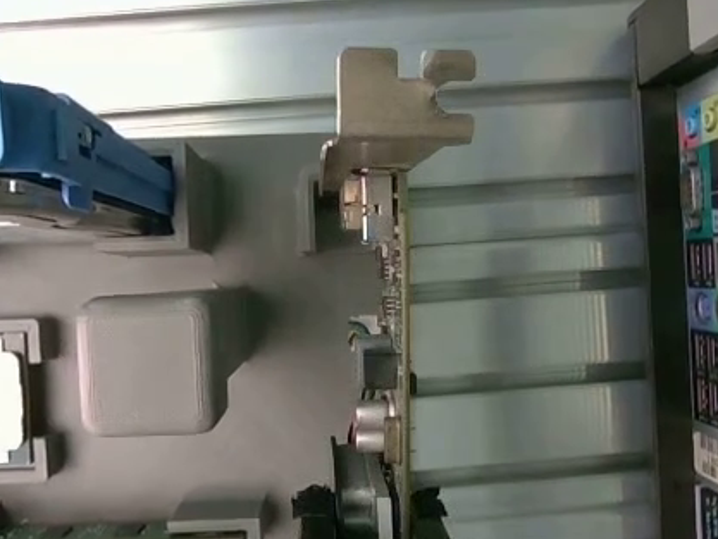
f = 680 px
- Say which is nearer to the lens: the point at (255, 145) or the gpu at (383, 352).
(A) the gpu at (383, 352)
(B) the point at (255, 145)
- A
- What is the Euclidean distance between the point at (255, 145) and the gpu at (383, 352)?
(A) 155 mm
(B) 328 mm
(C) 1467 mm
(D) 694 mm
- A
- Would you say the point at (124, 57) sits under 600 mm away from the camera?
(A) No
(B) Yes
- B
